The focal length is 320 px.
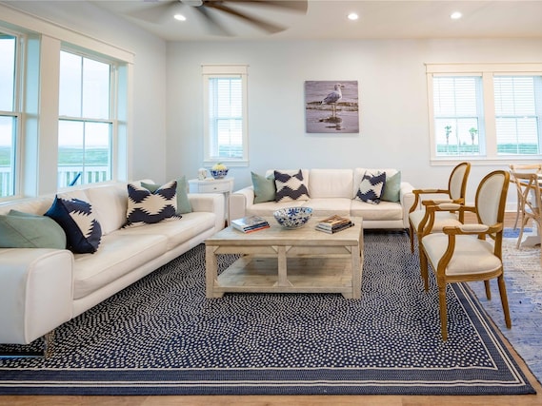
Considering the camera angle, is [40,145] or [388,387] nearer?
[388,387]

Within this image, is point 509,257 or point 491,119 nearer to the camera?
point 509,257

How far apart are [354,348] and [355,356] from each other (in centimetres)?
7

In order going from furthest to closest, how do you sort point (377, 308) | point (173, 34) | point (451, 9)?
point (173, 34) > point (451, 9) > point (377, 308)

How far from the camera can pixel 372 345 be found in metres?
1.77

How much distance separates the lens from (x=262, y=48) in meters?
5.30

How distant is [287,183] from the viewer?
4.52 metres

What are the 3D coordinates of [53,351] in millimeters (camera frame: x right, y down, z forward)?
(-1210, 827, 1749)

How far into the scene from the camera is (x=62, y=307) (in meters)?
1.74

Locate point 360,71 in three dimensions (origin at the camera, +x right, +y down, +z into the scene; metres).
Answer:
(1.48, -2.18, 5.28)

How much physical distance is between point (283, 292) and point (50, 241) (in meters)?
1.58

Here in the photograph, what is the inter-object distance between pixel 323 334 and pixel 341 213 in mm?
2289

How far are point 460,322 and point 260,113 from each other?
428 cm

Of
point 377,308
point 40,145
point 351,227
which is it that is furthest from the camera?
point 40,145

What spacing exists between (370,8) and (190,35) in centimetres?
273

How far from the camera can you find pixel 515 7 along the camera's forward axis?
4.16 meters

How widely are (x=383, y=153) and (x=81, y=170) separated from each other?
14.7 feet

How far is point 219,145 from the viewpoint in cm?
547

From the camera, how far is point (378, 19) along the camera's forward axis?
14.7 feet

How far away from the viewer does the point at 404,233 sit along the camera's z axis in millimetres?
4351

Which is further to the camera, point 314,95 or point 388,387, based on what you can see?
point 314,95

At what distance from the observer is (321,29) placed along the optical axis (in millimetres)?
4845

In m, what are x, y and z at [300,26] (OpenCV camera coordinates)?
(0.43, -2.61, 4.68)
